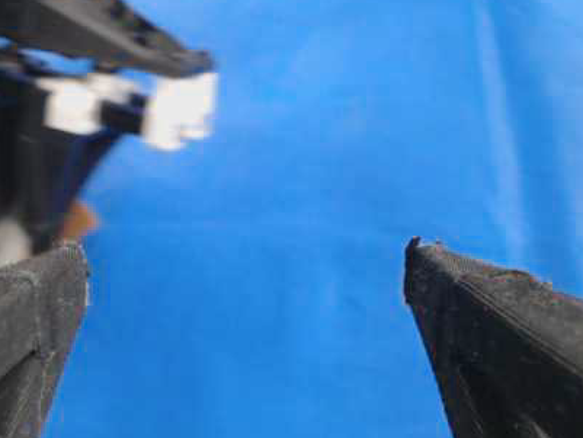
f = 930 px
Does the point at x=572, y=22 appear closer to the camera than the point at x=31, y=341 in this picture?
no
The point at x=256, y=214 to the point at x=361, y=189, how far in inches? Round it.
2 inches
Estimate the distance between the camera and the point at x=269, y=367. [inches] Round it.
16 inches
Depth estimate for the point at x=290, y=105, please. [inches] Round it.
19 inches
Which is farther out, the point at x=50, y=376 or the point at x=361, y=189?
the point at x=361, y=189
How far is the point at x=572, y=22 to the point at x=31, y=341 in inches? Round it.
17 inches
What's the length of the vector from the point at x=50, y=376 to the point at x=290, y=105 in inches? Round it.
14 inches
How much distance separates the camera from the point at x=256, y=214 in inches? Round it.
17 inches
